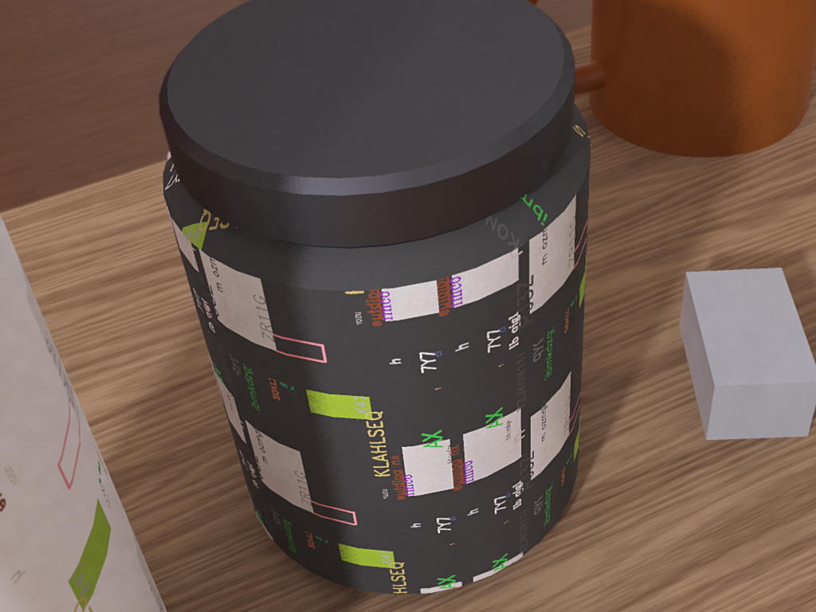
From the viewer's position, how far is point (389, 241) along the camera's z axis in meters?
0.186

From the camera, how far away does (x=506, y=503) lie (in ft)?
0.788

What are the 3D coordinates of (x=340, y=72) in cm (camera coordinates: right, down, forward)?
(-1.3, -4.3, 20.4)

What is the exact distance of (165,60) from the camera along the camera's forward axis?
1796mm

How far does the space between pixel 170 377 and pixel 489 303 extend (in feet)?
0.489

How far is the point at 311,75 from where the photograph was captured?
0.671 ft

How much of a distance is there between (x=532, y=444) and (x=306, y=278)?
7.1cm

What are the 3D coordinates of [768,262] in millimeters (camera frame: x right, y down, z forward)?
(110, -13, 335)

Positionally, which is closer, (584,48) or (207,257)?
(207,257)

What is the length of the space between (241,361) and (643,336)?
14.2cm

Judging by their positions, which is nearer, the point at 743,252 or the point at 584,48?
the point at 743,252

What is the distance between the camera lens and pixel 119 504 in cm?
17.9

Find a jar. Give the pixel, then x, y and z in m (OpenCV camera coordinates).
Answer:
[388, 274], at (-0.003, -0.005, 0.189)

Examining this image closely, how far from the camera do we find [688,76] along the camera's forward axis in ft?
1.173

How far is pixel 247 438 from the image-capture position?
0.239 metres

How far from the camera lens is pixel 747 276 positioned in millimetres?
301

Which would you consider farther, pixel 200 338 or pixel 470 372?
pixel 200 338
